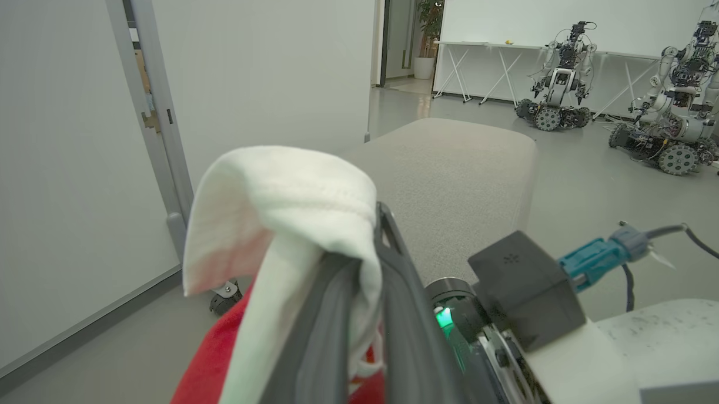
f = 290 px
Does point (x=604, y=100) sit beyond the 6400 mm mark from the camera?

No

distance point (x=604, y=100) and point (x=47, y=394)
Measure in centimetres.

Somewhere around 397.4 cm.

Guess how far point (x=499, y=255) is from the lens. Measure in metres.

Depth: 0.117 m.

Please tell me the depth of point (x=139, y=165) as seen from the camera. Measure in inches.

The camera is 25.5 in from point (x=139, y=165).

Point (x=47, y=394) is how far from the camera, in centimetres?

Looks like 54.6 cm.

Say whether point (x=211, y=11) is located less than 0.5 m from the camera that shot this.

No

